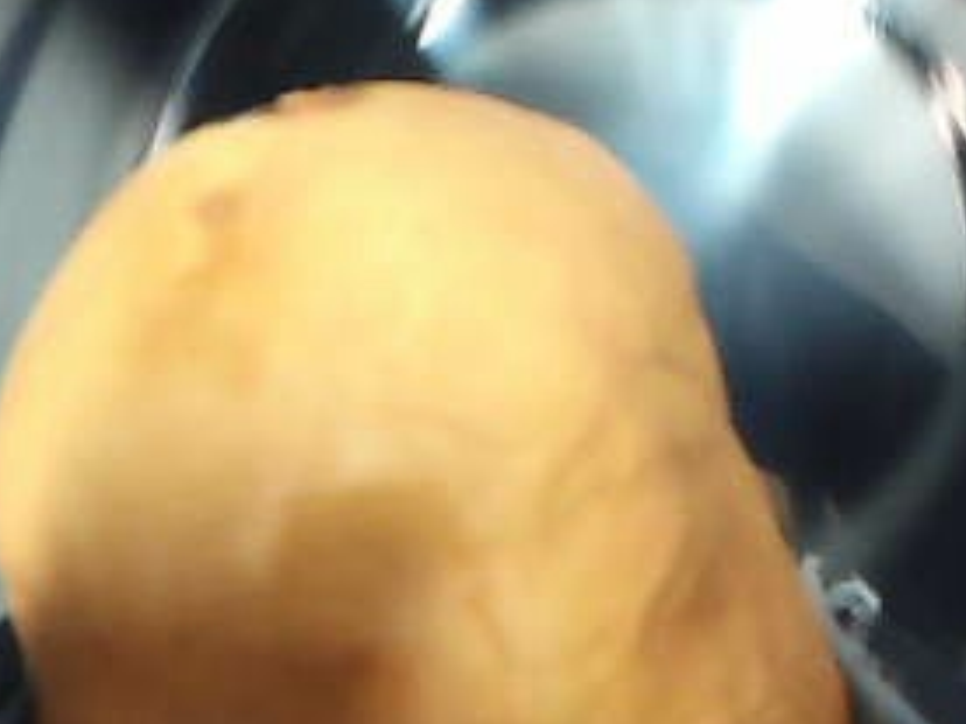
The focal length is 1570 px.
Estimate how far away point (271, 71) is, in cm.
30.5
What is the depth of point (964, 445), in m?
0.274
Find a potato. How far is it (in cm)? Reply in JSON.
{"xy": [442, 718], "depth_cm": 8.8}
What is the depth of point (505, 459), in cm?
9.2
